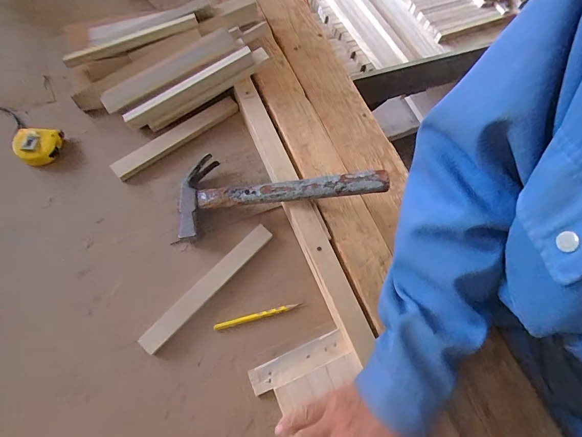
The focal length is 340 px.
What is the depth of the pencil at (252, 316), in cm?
46.3
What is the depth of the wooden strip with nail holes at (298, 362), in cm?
44.2
